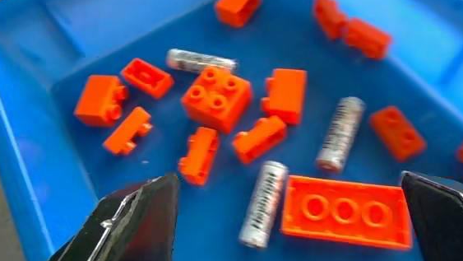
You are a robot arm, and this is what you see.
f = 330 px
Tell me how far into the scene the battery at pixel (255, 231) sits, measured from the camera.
158 mm.

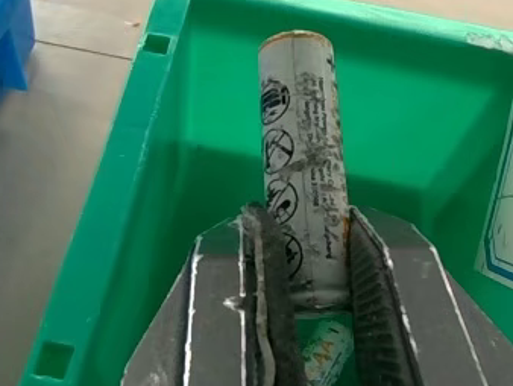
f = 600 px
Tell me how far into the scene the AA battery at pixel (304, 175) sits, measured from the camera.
100 mm.

